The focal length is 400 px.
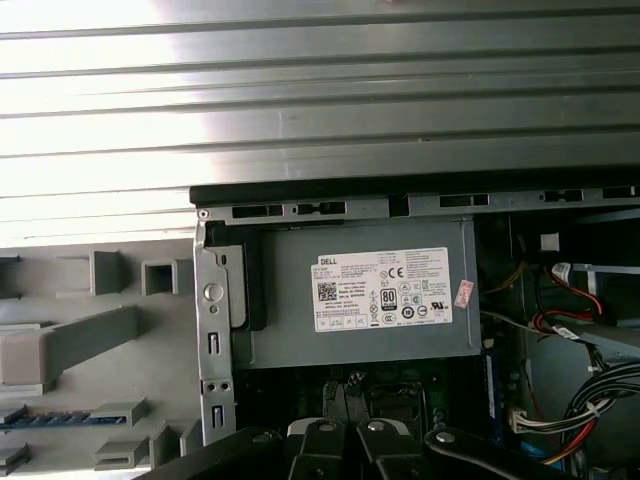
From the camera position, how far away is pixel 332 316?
0.221 m

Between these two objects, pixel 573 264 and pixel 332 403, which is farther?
pixel 573 264

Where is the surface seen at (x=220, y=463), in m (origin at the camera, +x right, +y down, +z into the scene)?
(-0.022, 0.048, 0.087)

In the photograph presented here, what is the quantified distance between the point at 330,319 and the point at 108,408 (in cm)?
25.5

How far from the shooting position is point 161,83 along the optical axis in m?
0.381

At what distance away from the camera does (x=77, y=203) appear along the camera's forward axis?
0.377 metres

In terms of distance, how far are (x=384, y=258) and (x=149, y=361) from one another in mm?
263

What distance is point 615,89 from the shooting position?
1.270 ft

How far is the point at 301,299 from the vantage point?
22.0 centimetres

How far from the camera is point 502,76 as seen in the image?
0.387 m

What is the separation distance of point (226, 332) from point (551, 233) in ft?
0.627

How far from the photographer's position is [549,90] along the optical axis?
38.7cm

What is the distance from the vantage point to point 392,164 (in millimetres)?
383

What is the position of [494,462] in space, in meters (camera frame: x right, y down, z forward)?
(0.039, 0.048, 0.088)

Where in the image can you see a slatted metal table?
(321, 99)

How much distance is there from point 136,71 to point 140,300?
0.725 feet

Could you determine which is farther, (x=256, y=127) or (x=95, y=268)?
(x=256, y=127)

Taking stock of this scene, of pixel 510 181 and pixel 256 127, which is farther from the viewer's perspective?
pixel 256 127

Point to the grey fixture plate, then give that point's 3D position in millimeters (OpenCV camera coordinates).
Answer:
(60, 345), at (-162, 63, 246)

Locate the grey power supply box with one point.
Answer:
(360, 300)
